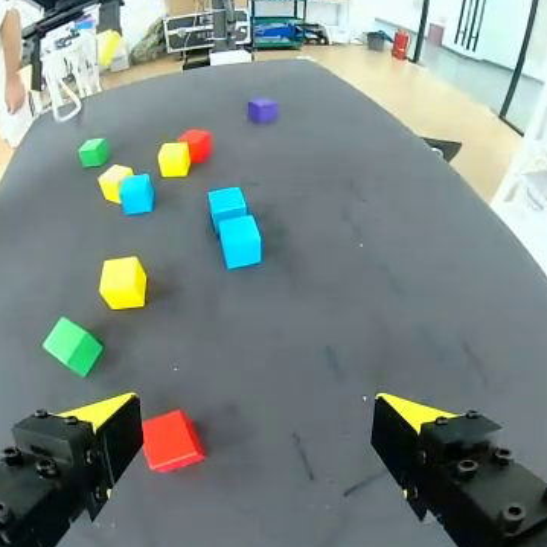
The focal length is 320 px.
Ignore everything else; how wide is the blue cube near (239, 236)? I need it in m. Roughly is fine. Approximately 0.03 m
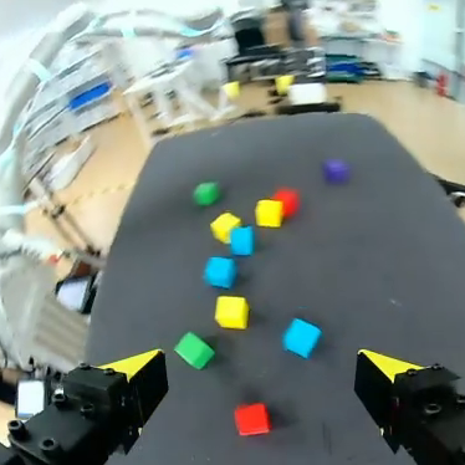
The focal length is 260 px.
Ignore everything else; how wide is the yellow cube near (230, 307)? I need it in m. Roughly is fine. Approximately 0.04 m
